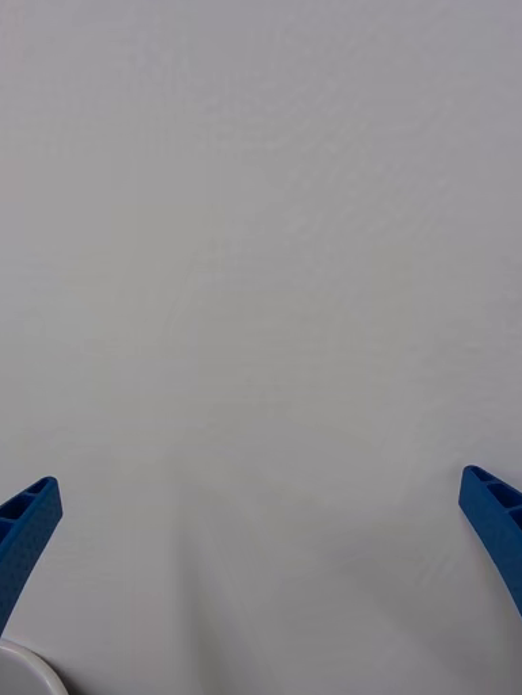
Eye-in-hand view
(1) Could you tell me how far apart point (7,443) and point (313,672) really are? No need to be exact. Reply in plain English.
Solution: It's about 6 inches.
(2) Compute the depth of point (251,688) in camera coordinates. No need to be exact. Reply in plain English.
Solution: The depth is 8 inches.
(3) depth check: point (101,679) beyond point (313,672)?
Solution: yes
(4) Of point (198,623) and point (77,625), which lies nearer to the camera? Reply in plain English.
Solution: Point (198,623).
(5) please estimate depth for point (119,575)
No need to be exact. Reply in plain English.
Solution: 9 inches.
(6) What's the distance from my viewpoint to point (7,443)? No need to be exact. Reply in plain English.
Solution: Point (7,443) sits about 9 inches away.
(7) How far is point (198,623) from point (77,625)? No need to be exact. Reply in plain English.
Solution: Somewhere around 3 inches.
